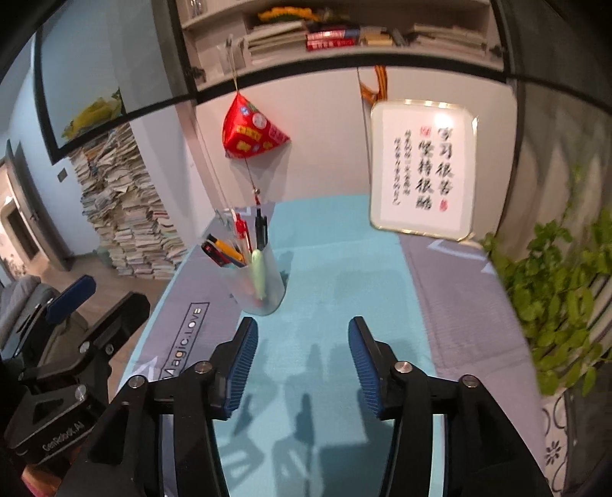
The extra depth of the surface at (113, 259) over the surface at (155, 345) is 1006 mm.
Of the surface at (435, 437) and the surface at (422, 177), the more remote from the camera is the surface at (422, 177).
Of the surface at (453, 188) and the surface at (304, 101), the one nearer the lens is the surface at (453, 188).
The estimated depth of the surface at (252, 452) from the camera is 181 mm.
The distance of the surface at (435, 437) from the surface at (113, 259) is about 1922 mm.
